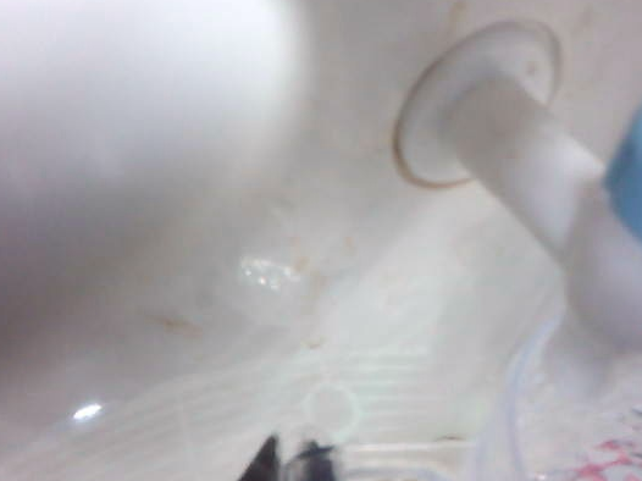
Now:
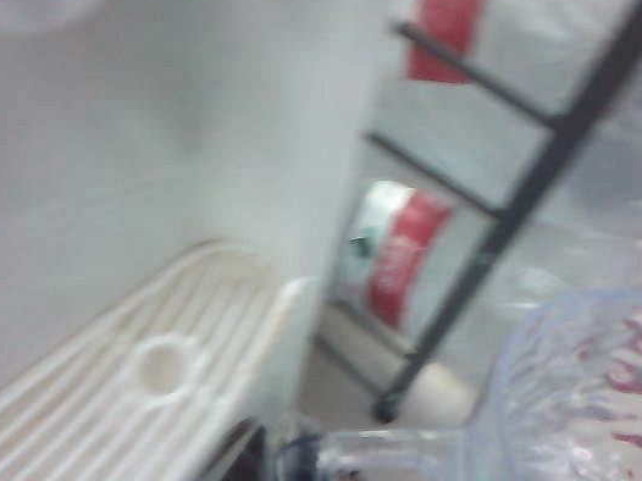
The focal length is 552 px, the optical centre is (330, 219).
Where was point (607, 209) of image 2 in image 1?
out of view
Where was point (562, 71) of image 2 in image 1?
out of view
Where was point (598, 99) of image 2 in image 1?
out of view
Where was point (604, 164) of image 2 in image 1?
out of view
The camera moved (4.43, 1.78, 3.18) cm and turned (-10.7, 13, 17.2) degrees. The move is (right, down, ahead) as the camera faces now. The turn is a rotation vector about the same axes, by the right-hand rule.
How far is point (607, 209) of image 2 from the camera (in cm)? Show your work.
Match in image 1: out of view, so can't triangulate
Depth by eye ~ 39.4 cm
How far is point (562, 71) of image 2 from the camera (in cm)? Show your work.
Match in image 1: out of view, so can't triangulate
Depth by eye ~ 34.2 cm
